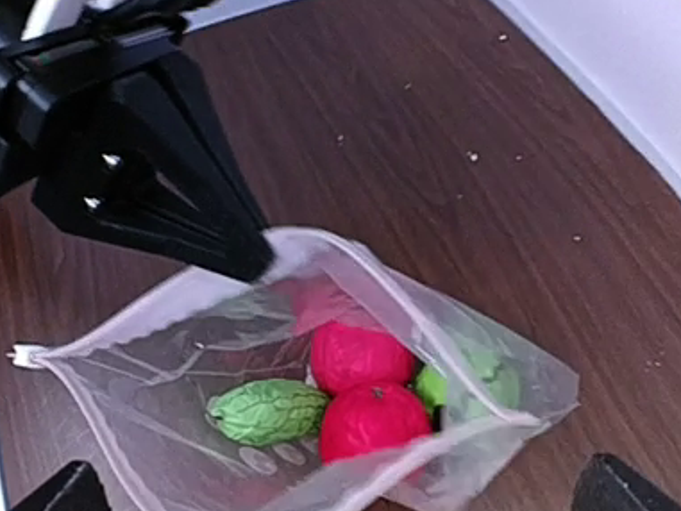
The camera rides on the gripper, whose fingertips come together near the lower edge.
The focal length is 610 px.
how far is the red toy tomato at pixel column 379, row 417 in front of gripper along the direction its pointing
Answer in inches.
I'd say 8.4 in.
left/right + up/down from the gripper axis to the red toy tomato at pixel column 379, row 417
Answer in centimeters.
It's 2.7 cm to the right and 20.1 cm down in the gripper's frame.
